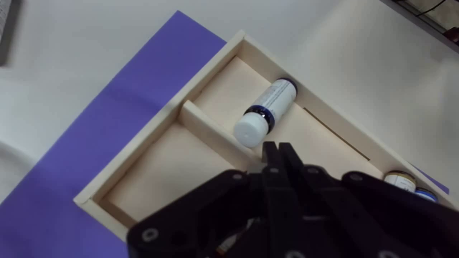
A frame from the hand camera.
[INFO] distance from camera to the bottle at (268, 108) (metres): 0.194
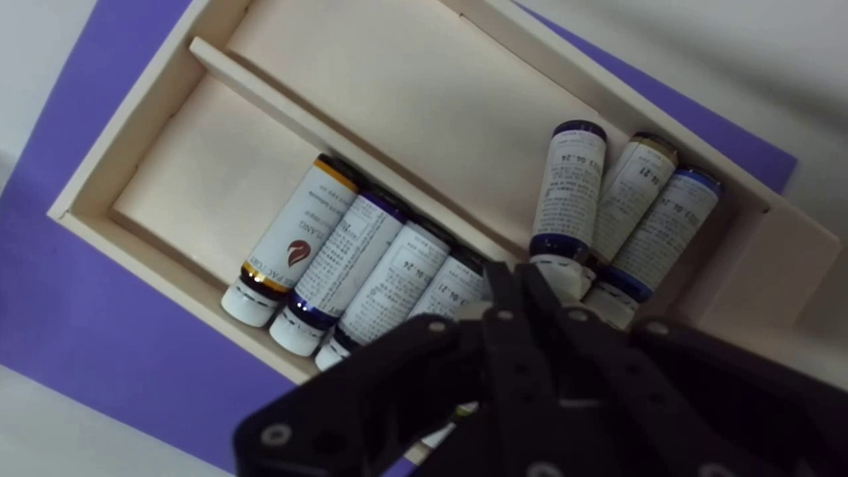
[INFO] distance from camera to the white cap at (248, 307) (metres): 0.204
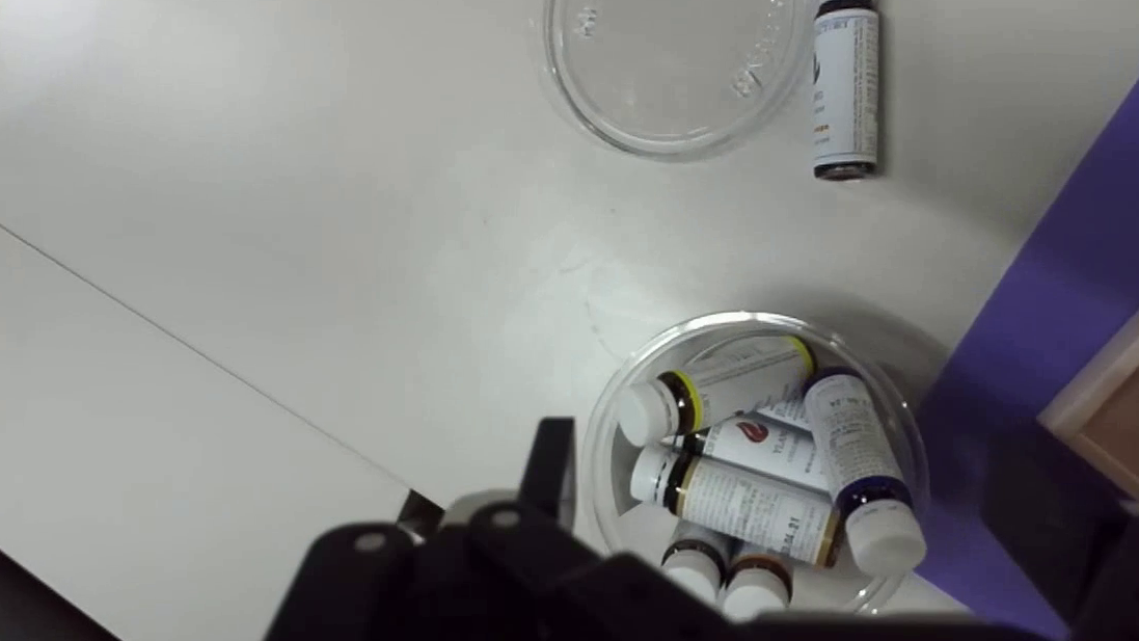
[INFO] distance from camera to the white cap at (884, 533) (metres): 0.231
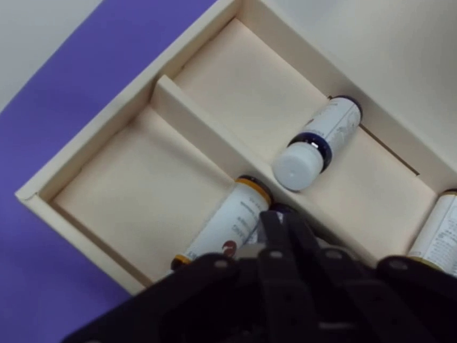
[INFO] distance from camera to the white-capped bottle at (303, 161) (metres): 0.202
